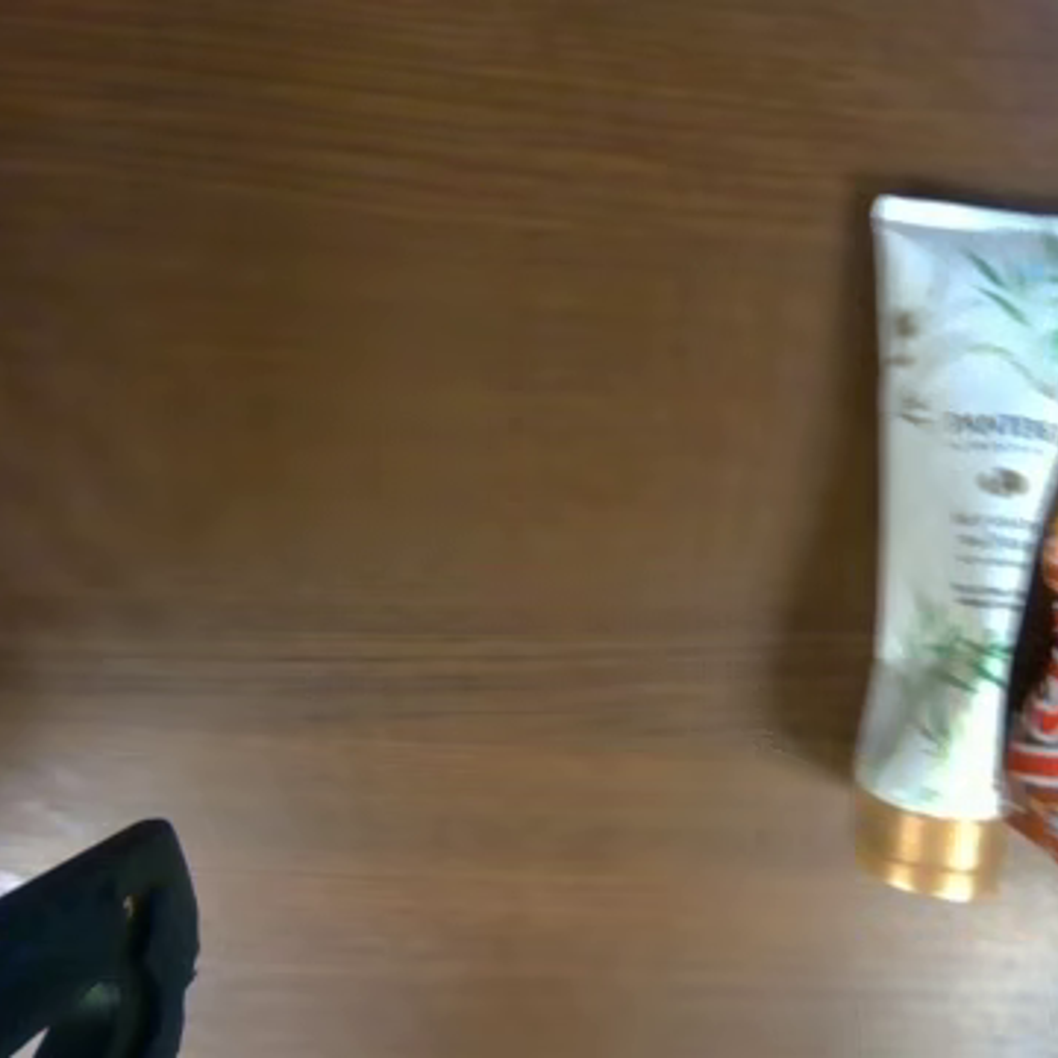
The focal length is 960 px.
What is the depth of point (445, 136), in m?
0.294
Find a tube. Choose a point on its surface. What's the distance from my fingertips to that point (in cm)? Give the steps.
Where the fingertips would meet: at (661, 869), depth ≈ 9.5 cm
Tube: at (997, 280), depth ≈ 28.7 cm
Ahead = object depth − fingertip depth = 28.7 − 9.5 = 19.2 cm
Right of the fingertips ≈ 9.9 cm
Down from the fingertips ≈ -10.9 cm
Total distance = √(ahead² + right² + down²) = √(19.2² + 9.9² + (-10.9)²) = 24.2 cm
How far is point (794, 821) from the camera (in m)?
0.349
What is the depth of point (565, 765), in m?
0.340
